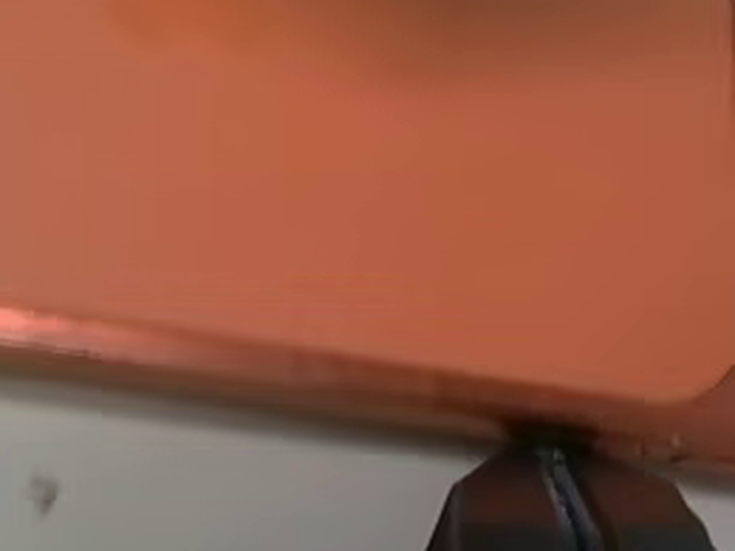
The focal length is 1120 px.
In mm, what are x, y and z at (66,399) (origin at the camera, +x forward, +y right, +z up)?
(92, -24, -10)

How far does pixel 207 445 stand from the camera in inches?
3.63

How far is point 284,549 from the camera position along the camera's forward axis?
90mm

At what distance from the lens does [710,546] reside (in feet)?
0.236

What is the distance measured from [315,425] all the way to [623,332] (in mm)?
27

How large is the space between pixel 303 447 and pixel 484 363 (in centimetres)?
1.7

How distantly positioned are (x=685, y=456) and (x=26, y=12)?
0.221ft

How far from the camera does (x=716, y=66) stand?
0.108 metres

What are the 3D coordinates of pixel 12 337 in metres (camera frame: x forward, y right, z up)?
(0.088, -0.027, -0.005)

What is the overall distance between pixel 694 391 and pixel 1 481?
57 millimetres

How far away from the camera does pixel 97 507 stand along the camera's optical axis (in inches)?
3.54

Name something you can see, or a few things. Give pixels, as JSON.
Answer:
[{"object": "phone", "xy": [323, 125]}]

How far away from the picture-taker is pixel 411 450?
0.303 feet

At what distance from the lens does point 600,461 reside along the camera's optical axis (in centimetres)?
9.0

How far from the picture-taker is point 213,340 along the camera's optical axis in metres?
0.091
